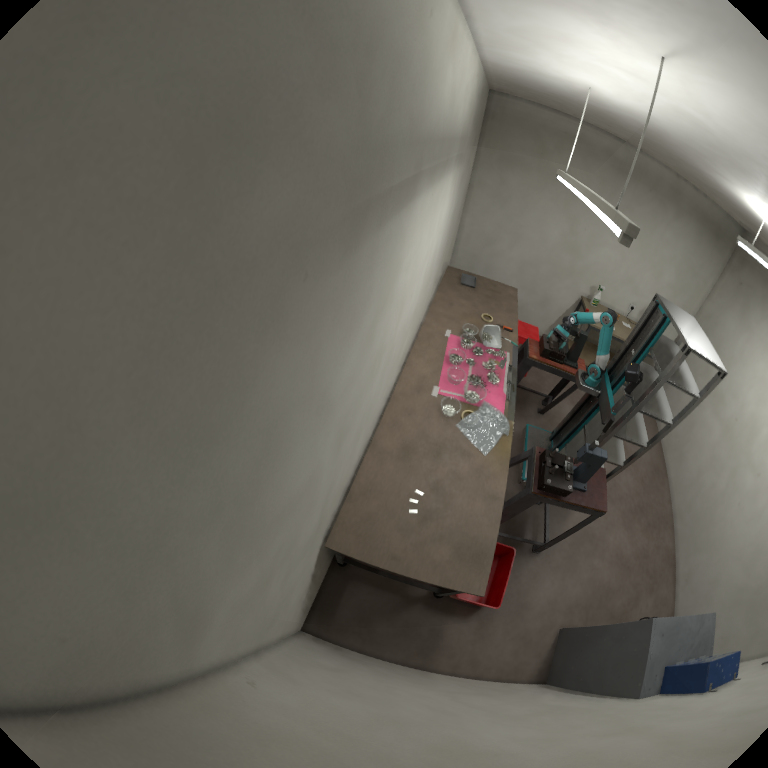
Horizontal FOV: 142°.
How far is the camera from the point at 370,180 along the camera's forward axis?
48.3 centimetres

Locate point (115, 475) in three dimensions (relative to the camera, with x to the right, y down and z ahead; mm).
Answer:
(-221, 75, 180)

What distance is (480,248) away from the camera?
10.230 ft

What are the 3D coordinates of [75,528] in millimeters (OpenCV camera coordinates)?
(-240, 112, 136)

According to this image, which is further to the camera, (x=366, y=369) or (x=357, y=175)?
(x=366, y=369)

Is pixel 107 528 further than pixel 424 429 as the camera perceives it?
No

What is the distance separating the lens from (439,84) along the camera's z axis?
59.6 cm

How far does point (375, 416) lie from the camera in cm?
155.5

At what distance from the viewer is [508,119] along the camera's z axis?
2000mm

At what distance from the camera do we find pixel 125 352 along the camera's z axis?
0.562ft

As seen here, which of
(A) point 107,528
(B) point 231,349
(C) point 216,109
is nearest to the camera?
(C) point 216,109

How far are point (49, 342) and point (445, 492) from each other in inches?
59.12

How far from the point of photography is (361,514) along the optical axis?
1307 millimetres

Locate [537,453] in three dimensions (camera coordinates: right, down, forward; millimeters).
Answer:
(909, 412, 1656)

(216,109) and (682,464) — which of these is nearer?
(216,109)

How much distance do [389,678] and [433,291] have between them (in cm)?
262.0

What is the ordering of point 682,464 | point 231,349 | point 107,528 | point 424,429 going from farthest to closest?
point 682,464 > point 424,429 > point 231,349 > point 107,528

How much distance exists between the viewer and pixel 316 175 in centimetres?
32.4

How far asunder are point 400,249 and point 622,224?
0.657 metres

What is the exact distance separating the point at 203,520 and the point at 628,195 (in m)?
3.762

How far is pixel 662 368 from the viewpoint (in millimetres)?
1188

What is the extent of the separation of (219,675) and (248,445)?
22.47 inches

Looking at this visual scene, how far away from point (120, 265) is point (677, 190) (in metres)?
3.945
